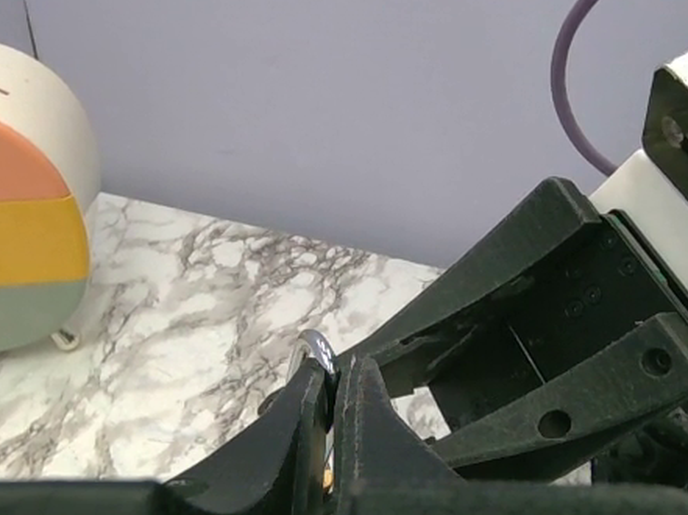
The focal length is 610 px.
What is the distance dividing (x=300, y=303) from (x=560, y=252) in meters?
0.52

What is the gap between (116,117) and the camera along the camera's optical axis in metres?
0.84

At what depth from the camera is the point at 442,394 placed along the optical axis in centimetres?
23.6

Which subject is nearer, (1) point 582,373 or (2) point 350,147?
(1) point 582,373

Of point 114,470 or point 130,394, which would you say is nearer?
point 114,470

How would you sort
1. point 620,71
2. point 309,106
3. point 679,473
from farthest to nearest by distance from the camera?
point 309,106, point 620,71, point 679,473

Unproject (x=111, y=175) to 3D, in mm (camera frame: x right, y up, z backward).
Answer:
(-333, 117, -897)

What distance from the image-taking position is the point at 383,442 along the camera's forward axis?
9.0cm

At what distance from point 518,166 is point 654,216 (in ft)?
1.86

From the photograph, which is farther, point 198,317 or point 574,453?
point 198,317

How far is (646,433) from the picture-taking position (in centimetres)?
48.1

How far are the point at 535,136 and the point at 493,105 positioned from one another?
6.1 cm

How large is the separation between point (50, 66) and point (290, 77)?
1.091 ft

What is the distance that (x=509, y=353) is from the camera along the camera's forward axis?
0.703ft

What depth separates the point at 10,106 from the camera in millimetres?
494

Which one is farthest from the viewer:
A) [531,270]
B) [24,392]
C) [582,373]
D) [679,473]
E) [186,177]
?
[186,177]

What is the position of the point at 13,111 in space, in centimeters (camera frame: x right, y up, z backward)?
(-25.8, 11.3, -49.1)

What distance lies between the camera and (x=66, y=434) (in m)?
0.52

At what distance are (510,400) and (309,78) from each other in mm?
603

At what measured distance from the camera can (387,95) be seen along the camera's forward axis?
0.73 metres

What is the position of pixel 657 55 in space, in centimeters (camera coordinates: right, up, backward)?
(32.7, 21.1, -63.6)

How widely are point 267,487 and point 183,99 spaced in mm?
792

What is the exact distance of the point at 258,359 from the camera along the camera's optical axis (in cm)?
61.2
